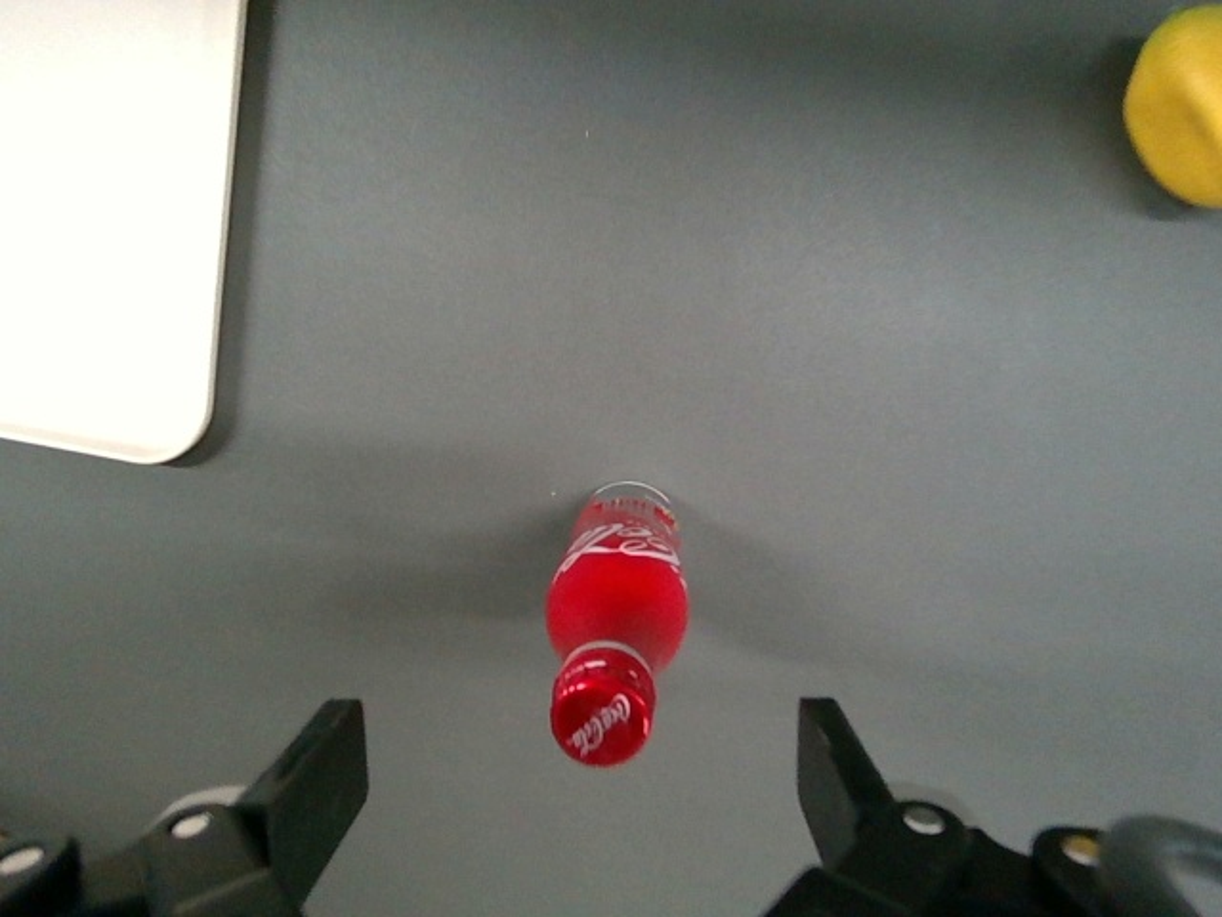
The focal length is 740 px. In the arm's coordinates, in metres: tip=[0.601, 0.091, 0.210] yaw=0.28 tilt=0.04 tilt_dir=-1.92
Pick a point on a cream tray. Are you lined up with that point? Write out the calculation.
Cream tray: at (115, 230)
Going straight down, the gripper lands at: (587, 635)
Offset right in the image ≈ -0.233 m
Offset up in the image ≈ 0.137 m
Image right, in the arm's axes = (cos(yaw), sin(yaw)) = (cos(0.28), sin(0.28)) = (0.961, 0.276)
Image up, in the arm's axes = (-sin(yaw), cos(yaw)) = (-0.276, 0.961)
Move = offset right × image right + offset up × image up = -0.233 × (0.961, 0.276) + 0.137 × (-0.276, 0.961) = (-0.262, 0.067) m
Goal = tip + move = (0.601, 0.091) + (-0.262, 0.067) = (0.339, 0.158) m
Length of the move = √((-0.262)² + 0.067²) = 0.270 m
Lined up (within 0.02 m)? 0.270 ≥ 0.02, so no
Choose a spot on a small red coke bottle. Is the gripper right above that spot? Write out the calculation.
Small red coke bottle: at (619, 612)
Going straight down, the gripper lands at: (587, 635)
Offset right in the image ≈ 0.008 m
Offset up in the image ≈ -0.005 m (as if seen from straight overhead; perspective puts the point's pixel above the landing spot)
Image right, in the arm's axes = (cos(yaw), sin(yaw)) = (cos(0.28), sin(0.28)) = (0.961, 0.276)
Image up, in the arm's axes = (-sin(yaw), cos(yaw)) = (-0.276, 0.961)
Move = offset right × image right + offset up × image up = 0.008 × (0.961, 0.276) + (-0.005) × (-0.276, 0.961) = (0.009, -0.003) m
Goal = tip + move = (0.601, 0.091) + (0.009, -0.003) = (0.610, 0.088) m
Length of the move = √(0.009² + (-0.003)²) = 0.009 m
Lined up (within 0.02 m)? 0.009 < 0.02, so yes
